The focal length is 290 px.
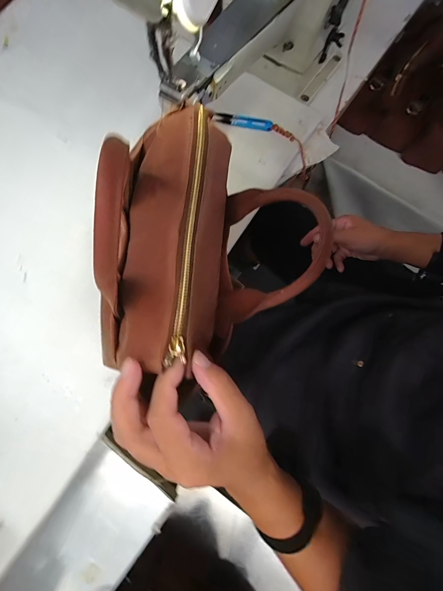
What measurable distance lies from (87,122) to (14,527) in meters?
0.544

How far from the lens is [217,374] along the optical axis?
0.738 feet

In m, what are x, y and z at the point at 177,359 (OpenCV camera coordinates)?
(-0.032, 0.047, 0.215)

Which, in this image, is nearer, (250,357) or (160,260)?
(160,260)

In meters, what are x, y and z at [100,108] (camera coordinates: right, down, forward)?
(-0.179, -0.277, 0.433)

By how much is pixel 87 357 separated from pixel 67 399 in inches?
2.20

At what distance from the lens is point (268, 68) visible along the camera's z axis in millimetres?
497

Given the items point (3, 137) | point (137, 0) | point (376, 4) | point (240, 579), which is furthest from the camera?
point (376, 4)

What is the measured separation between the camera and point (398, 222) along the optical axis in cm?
85.8

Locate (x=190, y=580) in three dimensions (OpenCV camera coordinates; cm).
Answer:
(-5.9, 53.9, 55.4)

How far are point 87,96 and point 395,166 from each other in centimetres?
75.1

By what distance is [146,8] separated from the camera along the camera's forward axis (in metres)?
0.249

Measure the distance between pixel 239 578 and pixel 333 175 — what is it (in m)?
0.968

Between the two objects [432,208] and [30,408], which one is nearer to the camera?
[30,408]

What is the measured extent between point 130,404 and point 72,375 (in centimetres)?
22.5

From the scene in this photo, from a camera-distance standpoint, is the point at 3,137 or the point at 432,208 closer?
the point at 3,137

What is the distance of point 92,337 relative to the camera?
39.7 centimetres

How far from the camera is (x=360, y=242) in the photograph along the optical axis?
49.9cm

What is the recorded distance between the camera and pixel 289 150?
19.33 inches

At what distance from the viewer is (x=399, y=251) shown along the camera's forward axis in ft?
1.602

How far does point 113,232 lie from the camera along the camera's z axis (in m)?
0.180

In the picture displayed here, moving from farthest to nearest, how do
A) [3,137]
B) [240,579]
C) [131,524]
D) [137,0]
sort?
[240,579], [3,137], [131,524], [137,0]

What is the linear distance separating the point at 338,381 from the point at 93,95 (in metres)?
0.581
